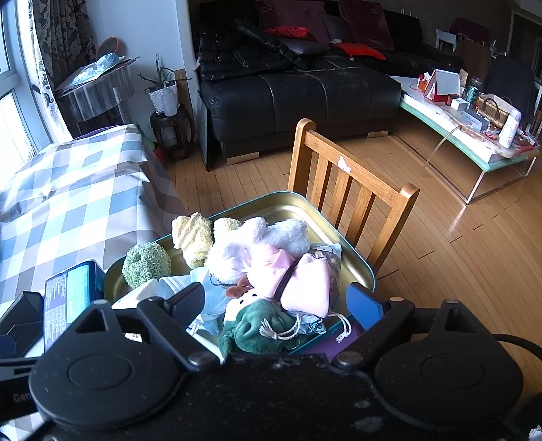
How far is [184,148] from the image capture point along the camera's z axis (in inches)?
45.54

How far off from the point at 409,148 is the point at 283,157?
71.2 centimetres

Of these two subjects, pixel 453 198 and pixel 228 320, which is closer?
pixel 228 320

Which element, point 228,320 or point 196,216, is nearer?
point 228,320

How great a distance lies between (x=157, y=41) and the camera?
2.780ft

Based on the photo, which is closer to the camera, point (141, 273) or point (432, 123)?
point (141, 273)

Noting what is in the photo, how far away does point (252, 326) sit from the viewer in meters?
0.201

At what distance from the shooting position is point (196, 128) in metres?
1.212

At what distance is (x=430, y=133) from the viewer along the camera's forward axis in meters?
1.368

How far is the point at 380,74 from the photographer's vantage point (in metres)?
1.093

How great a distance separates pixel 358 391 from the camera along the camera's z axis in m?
0.044

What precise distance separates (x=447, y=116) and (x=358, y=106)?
0.440 meters

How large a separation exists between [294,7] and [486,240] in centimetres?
219.9

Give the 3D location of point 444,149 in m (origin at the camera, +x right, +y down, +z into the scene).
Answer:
(0.989, -0.445, 1.229)

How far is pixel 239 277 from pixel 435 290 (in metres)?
0.707

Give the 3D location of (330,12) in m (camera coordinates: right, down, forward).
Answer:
(0.491, -1.970, 1.718)

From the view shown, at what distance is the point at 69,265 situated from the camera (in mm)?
313

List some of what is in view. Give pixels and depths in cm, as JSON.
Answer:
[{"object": "green plush toy", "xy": [249, 331], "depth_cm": 19.6}]
